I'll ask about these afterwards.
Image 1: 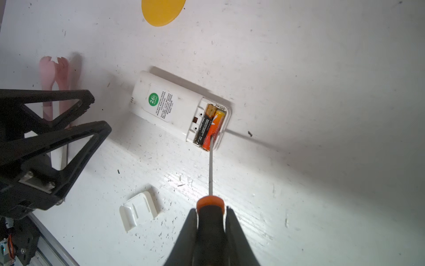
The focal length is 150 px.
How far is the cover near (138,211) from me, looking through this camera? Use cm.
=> 20.8 cm
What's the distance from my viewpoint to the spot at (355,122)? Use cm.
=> 13.0 cm
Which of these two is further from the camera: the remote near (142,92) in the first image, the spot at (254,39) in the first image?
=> the remote near (142,92) in the first image
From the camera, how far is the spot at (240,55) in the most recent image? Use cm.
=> 16.5 cm
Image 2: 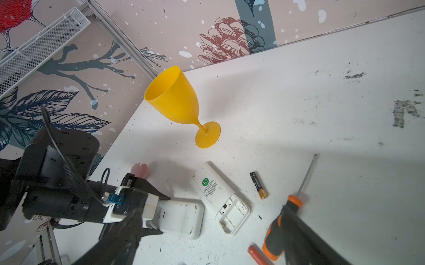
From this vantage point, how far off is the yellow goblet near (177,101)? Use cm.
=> 25.9 cm
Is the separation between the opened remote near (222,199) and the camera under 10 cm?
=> no
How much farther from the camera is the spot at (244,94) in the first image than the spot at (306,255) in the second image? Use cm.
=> 9.3 cm
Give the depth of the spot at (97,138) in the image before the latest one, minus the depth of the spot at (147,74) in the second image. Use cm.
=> -65.7 cm
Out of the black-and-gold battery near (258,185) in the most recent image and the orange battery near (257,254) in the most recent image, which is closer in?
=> the orange battery
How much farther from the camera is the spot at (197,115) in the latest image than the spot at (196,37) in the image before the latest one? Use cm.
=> 13.6 cm
